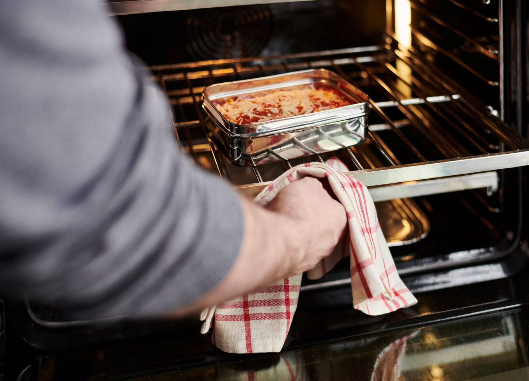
Question: Work out how far the stainless steel baking dish seen at [289, 127] is from the white and red striped towel seen at [281, 295].
Answer: 19.9 centimetres.

Question: What is the Euclidean distance between the lasagna seen at [281, 103] and pixel [257, 239]?
Answer: 37.2 centimetres.

Question: Is the lasagna seen at [281, 103] more than 200 centimetres from where the picture was taken?
Answer: No.

